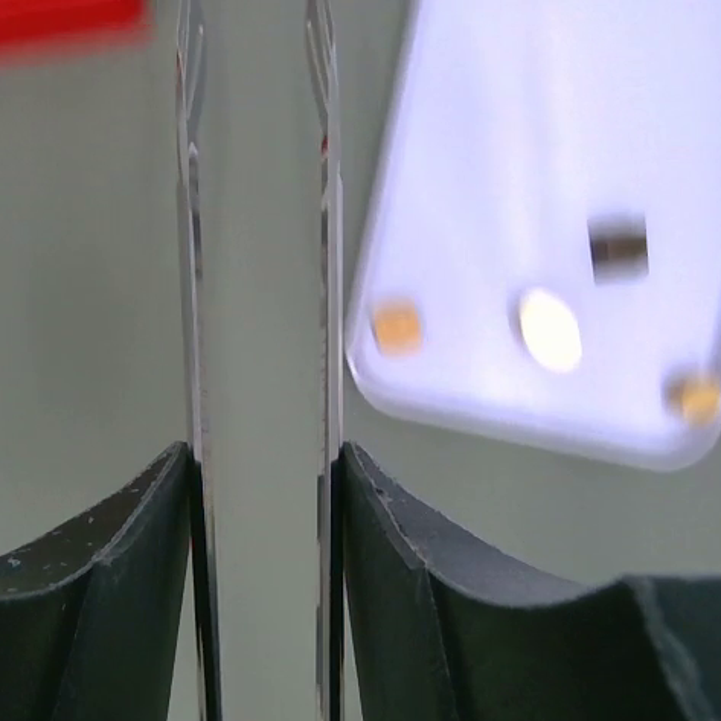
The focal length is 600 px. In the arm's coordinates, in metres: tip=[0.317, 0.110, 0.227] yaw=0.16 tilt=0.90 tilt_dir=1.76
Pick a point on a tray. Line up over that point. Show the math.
Tray: pixel (525, 122)
Going straight down, the gripper lands at: (283, 415)
Gap right in the picture ≈ 0.148 m
Gap up in the picture ≈ 0.180 m
Picture right, in the arm's axes = (cos(yaw), sin(yaw)) = (cos(0.16), sin(0.16)) = (0.987, 0.159)
Picture up, in the arm's axes = (-sin(yaw), cos(yaw)) = (-0.159, 0.987)
Move = gap right × picture right + gap up × picture up = 0.148 × (0.987, 0.159) + 0.180 × (-0.159, 0.987) = (0.117, 0.201) m
New position = tip + move = (0.317, 0.110) + (0.117, 0.201) = (0.434, 0.311) m
Distance to move = √(0.117² + 0.201²) = 0.233 m
Lined up to begin with (within 0.02 m)? 0.233 ≥ 0.02, so no
